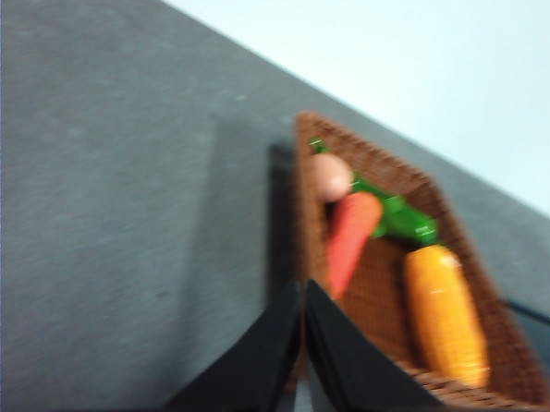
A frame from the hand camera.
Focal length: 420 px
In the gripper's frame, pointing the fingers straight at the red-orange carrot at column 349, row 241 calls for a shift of 3.6 cm right and 8.3 cm down.
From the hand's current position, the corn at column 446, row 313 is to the right.
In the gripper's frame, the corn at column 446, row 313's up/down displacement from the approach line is 12.6 cm down.
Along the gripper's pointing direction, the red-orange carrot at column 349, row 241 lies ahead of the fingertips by 19.2 cm.
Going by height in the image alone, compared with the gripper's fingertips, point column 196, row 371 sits lower.
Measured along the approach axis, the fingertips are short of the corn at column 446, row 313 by 15.8 cm.
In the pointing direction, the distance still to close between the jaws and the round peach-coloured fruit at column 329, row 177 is 27.2 cm.
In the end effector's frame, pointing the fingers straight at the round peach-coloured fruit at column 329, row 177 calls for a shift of 2.4 cm right and 5.7 cm down.
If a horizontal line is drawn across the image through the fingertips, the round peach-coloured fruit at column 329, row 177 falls above it.
